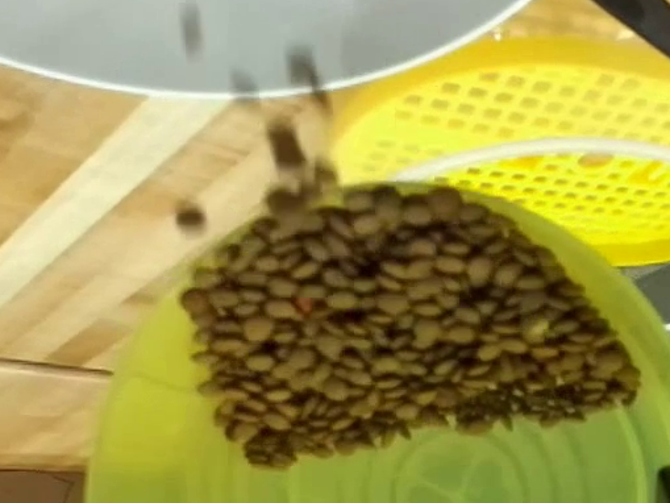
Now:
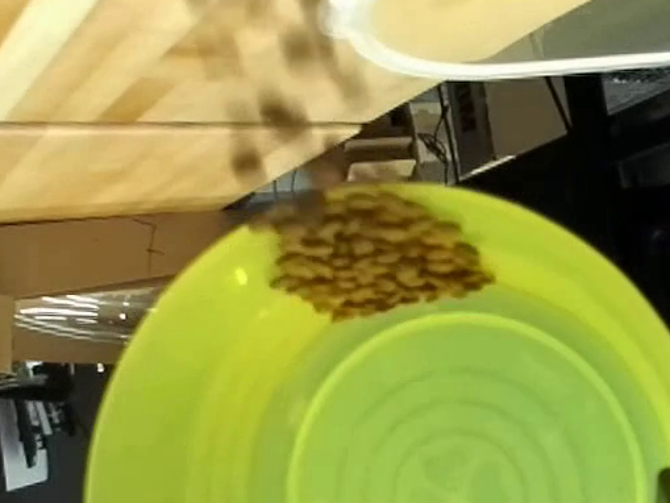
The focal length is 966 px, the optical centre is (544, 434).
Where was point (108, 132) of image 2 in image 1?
[52, 375]
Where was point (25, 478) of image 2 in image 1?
out of view
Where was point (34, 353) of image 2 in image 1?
out of view
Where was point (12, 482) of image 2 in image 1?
out of view
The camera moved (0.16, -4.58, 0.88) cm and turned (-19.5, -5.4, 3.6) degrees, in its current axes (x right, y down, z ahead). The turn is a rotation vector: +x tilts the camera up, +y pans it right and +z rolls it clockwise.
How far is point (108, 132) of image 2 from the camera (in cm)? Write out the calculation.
Match in image 1: (52, 375)
Lens distortion: small
Without the rotation = (52, 375) rotated by (19.5, 5.4, -3.6) degrees = (117, 65)
Disparity in y = 65 − 132 = -67 px
Pixels from centre = 65 − 434 = -369 px
Depth = (focal length × move down − pixels from centre × move ahead) ÷ disparity = (966 × (-4.58) − (-369) × 0.88) ÷ (-67) = (-4424.28 − (-324.72)) ÷ (-67) = -4099.56 ÷ (-67) = 61.2 cm
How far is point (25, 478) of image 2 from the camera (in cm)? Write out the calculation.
Match in image 1: out of view, so can't triangulate
Estimated depth ≈ 515.4 cm
